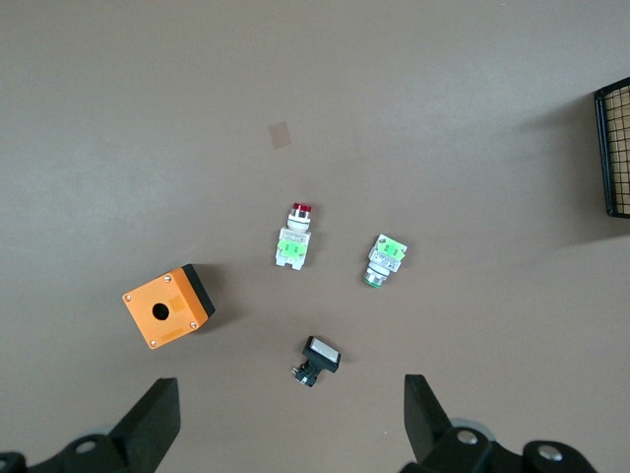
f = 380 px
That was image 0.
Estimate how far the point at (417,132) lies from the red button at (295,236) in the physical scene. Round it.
20cm
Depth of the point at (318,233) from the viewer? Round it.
50cm
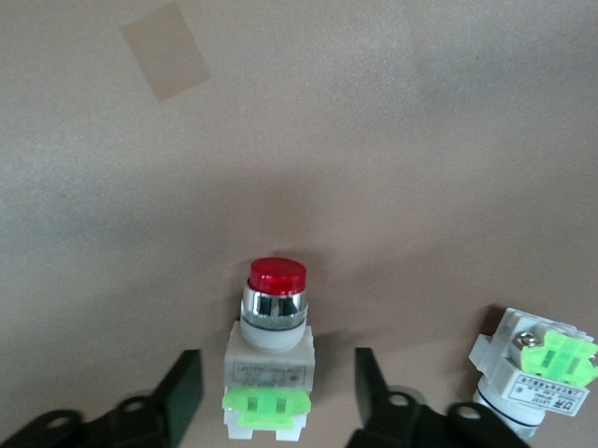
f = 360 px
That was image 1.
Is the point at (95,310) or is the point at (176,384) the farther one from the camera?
The point at (95,310)
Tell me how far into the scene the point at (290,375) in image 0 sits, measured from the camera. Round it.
53cm
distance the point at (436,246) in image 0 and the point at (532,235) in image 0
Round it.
12cm
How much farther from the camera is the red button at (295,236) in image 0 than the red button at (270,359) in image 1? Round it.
33cm
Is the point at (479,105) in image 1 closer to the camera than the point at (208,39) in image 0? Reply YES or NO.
YES
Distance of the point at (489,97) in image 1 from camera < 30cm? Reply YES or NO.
YES
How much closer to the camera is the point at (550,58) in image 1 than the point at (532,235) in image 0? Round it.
34cm
